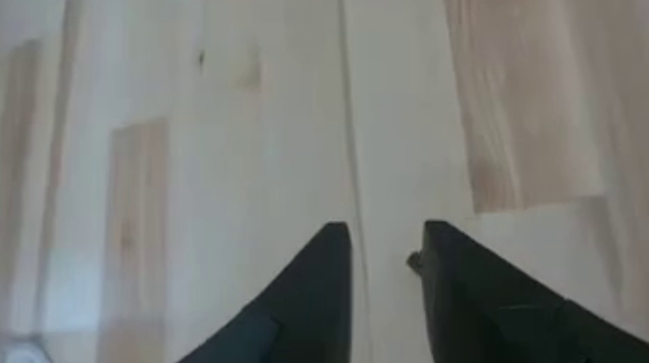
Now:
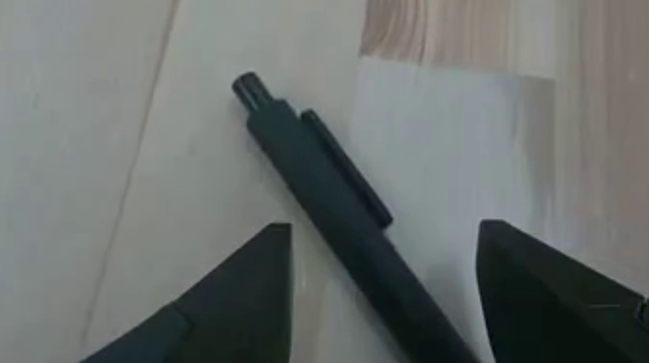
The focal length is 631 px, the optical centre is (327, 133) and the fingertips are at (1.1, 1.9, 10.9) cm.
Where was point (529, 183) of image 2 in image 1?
[606, 275]
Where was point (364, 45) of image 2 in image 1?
[476, 206]
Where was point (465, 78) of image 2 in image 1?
[546, 210]
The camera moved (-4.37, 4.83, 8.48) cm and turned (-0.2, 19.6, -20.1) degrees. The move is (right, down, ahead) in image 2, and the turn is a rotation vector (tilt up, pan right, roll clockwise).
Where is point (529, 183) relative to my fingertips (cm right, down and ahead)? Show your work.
Same point in image 1: (606, 275)
Lens distortion: small
Without the rotation = (606, 275) rotated by (0.2, -19.6, 20.1) degrees = (319, 308)
Disparity in x = 319 - 529 = -210 px
Pixels from centre = 319 - 327 = -8 px
Depth = (focal length · move right - pixels from centre · move ahead) / disparity = (631 · (-4.37) - (-8) · 8.48) / (-210) = (-2757.47 - (-67.84)) / (-210) = -2689.63 / (-210) = 12.8 cm
Right of the camera = (x - centre x) · depth / focal length = (529 - 327) · 12.8 / 631 = 4.1 cm
Down from the camera = (y - centre y) · depth / focal length = (183 - 133) · 12.8 / 631 = 1.0 cm
Offset = (right, down, depth) - fingertips = (4.1, 1.0, 12.8) - (1.1, 1.9, 10.9) = (3.0, -0.9, 1.9) cm
Between the fingers? no
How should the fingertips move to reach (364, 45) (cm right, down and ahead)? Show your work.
Same point in image 1: (476, 206)
Lens distortion: small
Without the rotation = (476, 206) rotated by (0.2, -19.6, 20.1) degrees = (228, 211)
Disparity in y = 211 - 45 = 166 px
Pixels from centre = 211 - 133 = 78 px
Depth = (focal length · move down - pixels from centre · move ahead) / disparity = (631 · 4.83 - 78 · 8.48) / 166 = (3047.73 - 661.44) / 166 = 2386.29 / 166 = 14.4 cm
Right of the camera = (x - centre x) · depth / focal length = (364 - 327) · 14.4 / 631 = 0.8 cm
Down from the camera = (y - centre y) · depth / focal length = (45 - 133) · 14.4 / 631 = -2.0 cm
Offset = (right, down, depth) - fingertips = (0.8, -2.0, 14.4) - (1.1, 1.9, 10.9) = (-0.3, -3.9, 3.5) cm
Between the fingers? no
